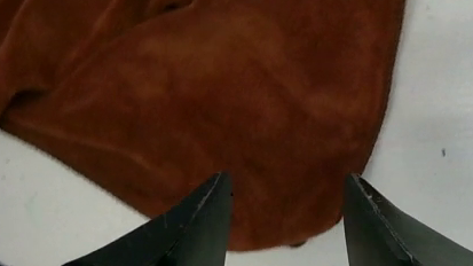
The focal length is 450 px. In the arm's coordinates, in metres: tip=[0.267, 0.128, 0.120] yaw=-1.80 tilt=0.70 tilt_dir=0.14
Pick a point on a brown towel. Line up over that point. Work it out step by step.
Brown towel: pixel (164, 51)
Where the gripper would land: (342, 121)
Offset right in the picture ≈ -0.103 m
Offset up in the picture ≈ 0.037 m
Picture right, in the arm's axes = (cos(yaw), sin(yaw)) = (cos(-1.80), sin(-1.80)) = (-0.227, -0.974)
Picture up, in the arm's axes = (-sin(yaw), cos(yaw)) = (0.974, -0.227)
Move = offset right × picture right + offset up × picture up = -0.103 × (-0.227, -0.974) + 0.037 × (0.974, -0.227) = (0.059, 0.092) m
Target = tip + move = (0.267, 0.128) + (0.059, 0.092) = (0.326, 0.220) m
Distance to move = √(0.059² + 0.092²) = 0.109 m
Lined up to begin with (within 0.02 m)? 0.109 ≥ 0.02, so no
